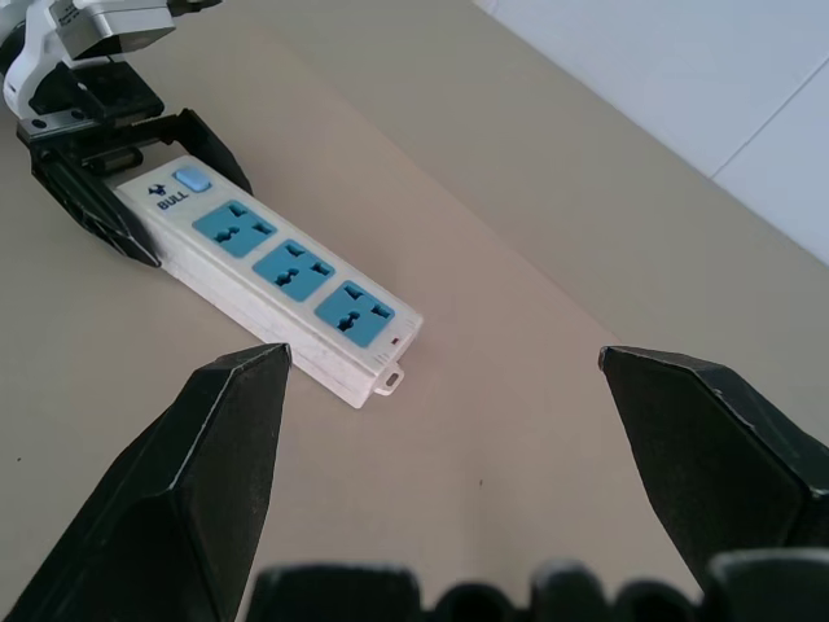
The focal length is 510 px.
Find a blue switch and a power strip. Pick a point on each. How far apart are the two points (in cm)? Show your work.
Blue switch: at (197, 180), depth ≈ 29.2 cm
Power strip: at (240, 255), depth ≈ 27.3 cm
Gap across the image ≈ 5.5 cm
Depth gap = 29.2 - 27.3 = 1.9 cm
Straight-line distance = √(gap across the image² + depth gap²) = √(5.5² + 1.9²) = 5.8 cm
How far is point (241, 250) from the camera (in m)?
0.276
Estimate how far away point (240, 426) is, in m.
0.075
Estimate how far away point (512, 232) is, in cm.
44.2
